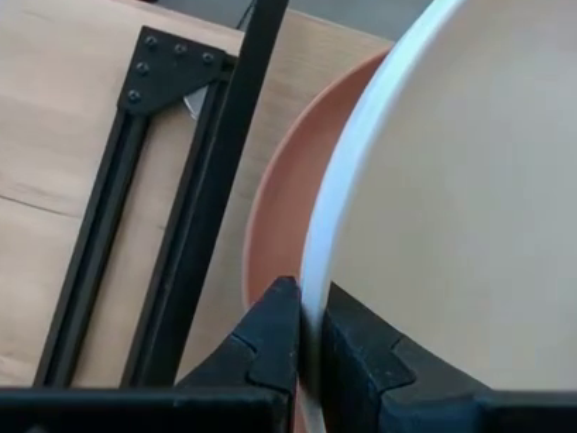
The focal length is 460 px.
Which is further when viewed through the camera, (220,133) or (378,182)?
(220,133)

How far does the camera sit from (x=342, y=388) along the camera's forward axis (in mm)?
78

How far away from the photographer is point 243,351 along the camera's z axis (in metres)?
0.068

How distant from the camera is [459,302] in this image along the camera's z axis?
0.458 feet

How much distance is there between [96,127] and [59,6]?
3.72 inches

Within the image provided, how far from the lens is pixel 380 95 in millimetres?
89

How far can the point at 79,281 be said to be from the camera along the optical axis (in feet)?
1.017

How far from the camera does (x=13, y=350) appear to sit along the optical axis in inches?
12.10

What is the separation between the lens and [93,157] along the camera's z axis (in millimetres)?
322

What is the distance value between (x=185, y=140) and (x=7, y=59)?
0.141 meters

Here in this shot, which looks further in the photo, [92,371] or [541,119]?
[92,371]

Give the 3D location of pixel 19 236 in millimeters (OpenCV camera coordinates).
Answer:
(-191, 14, 313)

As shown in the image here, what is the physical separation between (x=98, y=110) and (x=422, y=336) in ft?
0.926

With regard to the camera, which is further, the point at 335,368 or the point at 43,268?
the point at 43,268

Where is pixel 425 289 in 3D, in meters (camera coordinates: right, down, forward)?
(0.038, 0.021, 0.131)

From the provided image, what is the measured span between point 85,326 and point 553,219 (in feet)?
0.950

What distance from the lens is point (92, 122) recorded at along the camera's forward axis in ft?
1.060
